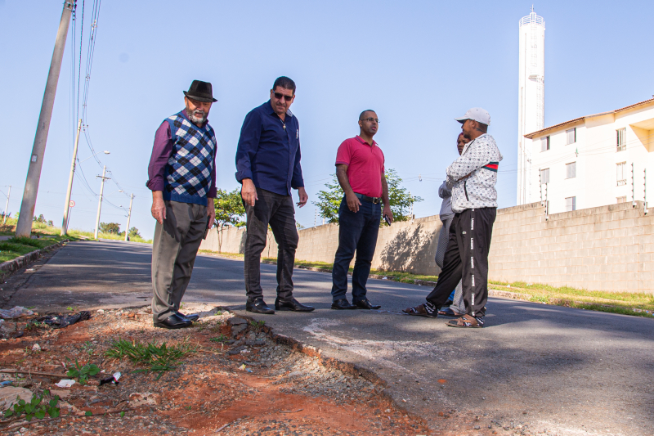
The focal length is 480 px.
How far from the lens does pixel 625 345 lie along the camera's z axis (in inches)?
128

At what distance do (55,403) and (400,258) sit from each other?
17.3 meters

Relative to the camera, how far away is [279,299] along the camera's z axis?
4.33 metres

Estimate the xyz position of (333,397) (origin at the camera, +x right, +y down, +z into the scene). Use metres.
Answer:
(0.03, 0.83, 2.25)

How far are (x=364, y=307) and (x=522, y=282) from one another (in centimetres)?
1010

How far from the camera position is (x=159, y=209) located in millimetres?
3389

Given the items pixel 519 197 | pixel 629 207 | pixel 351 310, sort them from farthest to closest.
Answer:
pixel 519 197 > pixel 629 207 > pixel 351 310

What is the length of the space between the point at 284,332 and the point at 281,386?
0.83 meters

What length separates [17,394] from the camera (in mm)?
2105

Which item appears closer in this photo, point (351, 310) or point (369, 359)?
point (369, 359)

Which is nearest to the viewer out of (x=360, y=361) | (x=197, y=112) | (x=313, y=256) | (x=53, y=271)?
(x=360, y=361)

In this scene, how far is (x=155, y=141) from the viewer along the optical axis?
354 cm

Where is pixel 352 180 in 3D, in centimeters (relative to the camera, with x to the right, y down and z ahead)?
(25, -37, 477)

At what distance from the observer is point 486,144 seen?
12.8ft

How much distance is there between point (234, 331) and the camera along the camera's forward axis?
340cm

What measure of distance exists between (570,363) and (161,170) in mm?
2918

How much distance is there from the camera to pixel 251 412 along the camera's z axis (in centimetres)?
205

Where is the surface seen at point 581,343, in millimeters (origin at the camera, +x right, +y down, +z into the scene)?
(1723, 846, 3277)

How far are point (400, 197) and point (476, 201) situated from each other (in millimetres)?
15431

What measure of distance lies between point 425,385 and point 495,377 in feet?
1.39

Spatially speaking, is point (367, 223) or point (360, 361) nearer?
point (360, 361)

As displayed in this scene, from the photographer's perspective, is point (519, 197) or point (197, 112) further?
point (519, 197)

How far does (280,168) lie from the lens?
14.0 ft
